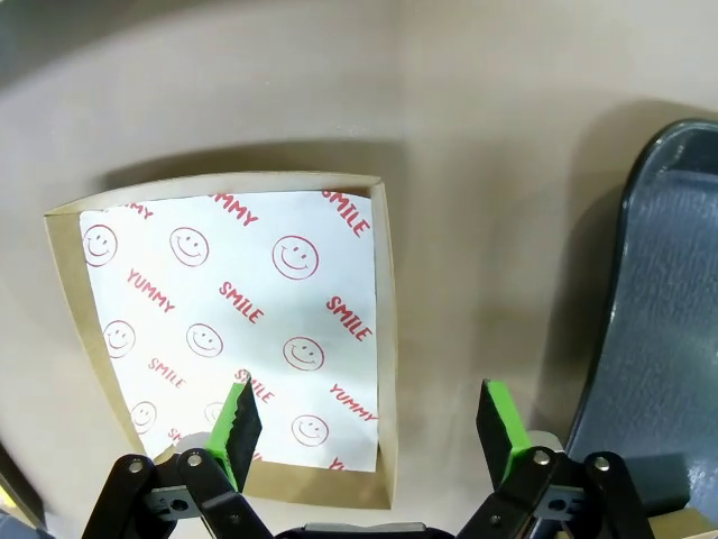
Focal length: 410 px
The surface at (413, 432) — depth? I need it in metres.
0.174
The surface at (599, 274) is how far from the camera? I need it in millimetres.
133
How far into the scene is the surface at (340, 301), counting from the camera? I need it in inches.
5.6
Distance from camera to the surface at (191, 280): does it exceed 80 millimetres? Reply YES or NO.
YES.
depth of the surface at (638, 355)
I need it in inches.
5.7
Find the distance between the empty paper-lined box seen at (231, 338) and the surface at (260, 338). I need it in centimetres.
1.3
